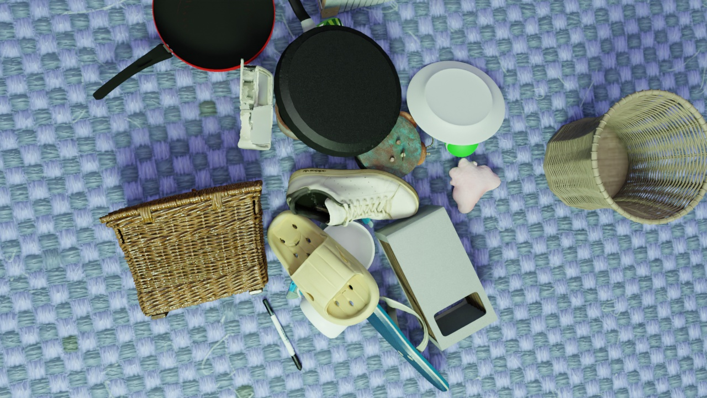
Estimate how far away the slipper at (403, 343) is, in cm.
93.5
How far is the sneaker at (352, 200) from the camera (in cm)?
89.6
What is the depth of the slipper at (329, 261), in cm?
86.4
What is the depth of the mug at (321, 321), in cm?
92.3
